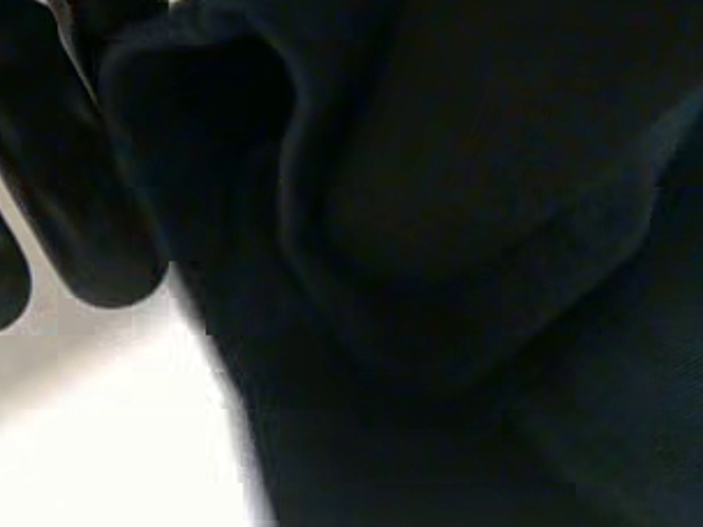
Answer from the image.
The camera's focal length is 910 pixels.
Is the point at (156, 440) or is the point at (33, 419) the farther one from the camera? Answer in JSON.
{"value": "point at (33, 419)"}
What is the distance between the camera and the point at (151, 440)? I need it in centimeters. Answer in JSON.
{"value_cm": 48.8}
What's the camera depth reading for the point at (35, 377)? I need it in centimeters. Answer in JSON.
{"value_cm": 61.7}
So how far is the point at (35, 377) from the point at (100, 474)? I need it in centimeters. Answer in JSON.
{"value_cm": 17.2}
the depth at the point at (3, 511)? I need it in centimeters. Answer in JSON.
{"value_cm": 47.6}
How far is the point at (151, 440) away from the point at (33, 419)? I need it in centimeters. Answer in JSON.
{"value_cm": 15.0}
Please identify which of the point at (100, 474) and the point at (26, 345) is nearest the camera. Answer in JSON.
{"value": "point at (100, 474)"}
Distance of the point at (156, 440) relative to the point at (3, 511)? I need it in centimeters. Answer in JSON.
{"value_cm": 9.5}
